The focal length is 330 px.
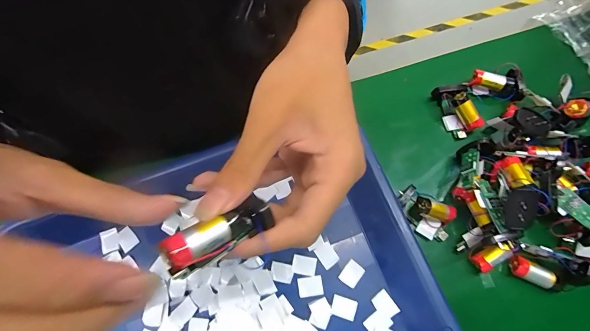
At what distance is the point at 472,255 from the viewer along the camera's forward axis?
276mm

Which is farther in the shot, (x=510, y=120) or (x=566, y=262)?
(x=510, y=120)

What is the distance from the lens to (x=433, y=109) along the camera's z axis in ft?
1.095

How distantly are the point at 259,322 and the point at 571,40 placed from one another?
41.8 cm

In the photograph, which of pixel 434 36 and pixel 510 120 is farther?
pixel 434 36

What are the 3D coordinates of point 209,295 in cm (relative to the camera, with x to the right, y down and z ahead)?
(-7.2, 10.9, 28.0)

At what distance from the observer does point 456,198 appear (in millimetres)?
296

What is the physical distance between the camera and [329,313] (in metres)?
0.270

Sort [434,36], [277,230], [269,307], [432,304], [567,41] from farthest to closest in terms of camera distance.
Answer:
[434,36]
[567,41]
[269,307]
[432,304]
[277,230]

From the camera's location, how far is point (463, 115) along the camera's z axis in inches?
12.30

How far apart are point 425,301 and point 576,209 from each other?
141mm

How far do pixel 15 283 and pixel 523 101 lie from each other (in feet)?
1.269

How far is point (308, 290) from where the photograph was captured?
0.279 meters

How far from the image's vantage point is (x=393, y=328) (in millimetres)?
268

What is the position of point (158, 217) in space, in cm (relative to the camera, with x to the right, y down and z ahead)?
(-6.3, 2.4, 15.4)

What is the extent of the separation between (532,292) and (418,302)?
10.0cm

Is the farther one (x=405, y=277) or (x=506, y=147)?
(x=506, y=147)

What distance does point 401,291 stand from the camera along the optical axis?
0.270 metres

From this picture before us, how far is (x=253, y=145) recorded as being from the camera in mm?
173

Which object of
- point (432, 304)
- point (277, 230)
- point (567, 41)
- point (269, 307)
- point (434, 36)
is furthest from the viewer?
point (434, 36)

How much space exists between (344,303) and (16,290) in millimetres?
231

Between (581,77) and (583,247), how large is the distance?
0.181 m

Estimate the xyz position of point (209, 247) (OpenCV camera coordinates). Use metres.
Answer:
(-0.039, 0.037, 0.151)
